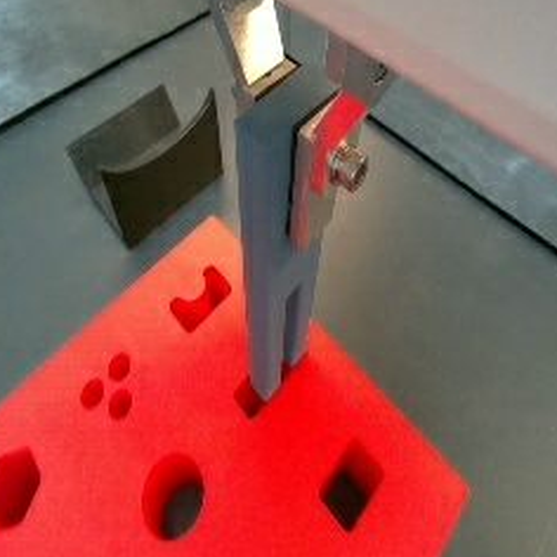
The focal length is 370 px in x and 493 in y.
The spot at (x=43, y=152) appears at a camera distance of 16.4 in.
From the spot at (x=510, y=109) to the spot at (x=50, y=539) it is 9.7 in.
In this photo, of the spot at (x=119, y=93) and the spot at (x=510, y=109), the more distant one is the spot at (x=119, y=93).
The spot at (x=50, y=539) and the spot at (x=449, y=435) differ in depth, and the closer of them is the spot at (x=50, y=539).
